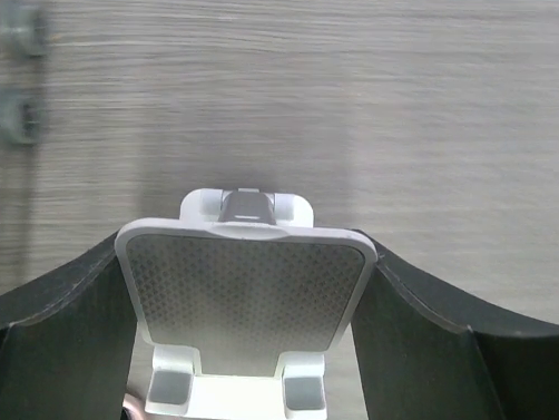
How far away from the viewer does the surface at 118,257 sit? 11.1 cm.
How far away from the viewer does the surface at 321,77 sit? 26.5 cm.
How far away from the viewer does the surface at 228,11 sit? 26.2 cm.
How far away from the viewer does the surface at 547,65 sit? 28.8 cm.
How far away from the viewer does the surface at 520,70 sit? 28.4 cm.
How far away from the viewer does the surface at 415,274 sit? 10.3 cm.
